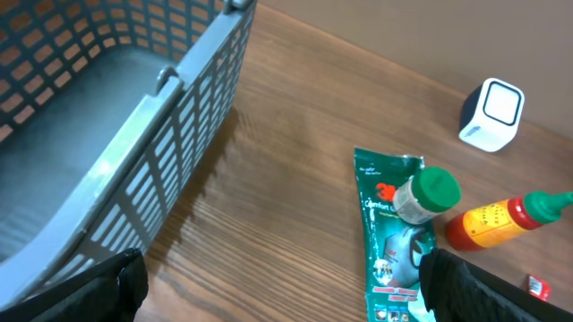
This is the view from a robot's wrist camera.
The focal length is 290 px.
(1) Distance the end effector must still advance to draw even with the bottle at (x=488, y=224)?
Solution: 260 mm
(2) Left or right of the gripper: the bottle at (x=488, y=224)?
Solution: Right
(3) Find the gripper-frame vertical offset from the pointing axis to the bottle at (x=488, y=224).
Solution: 191 mm down
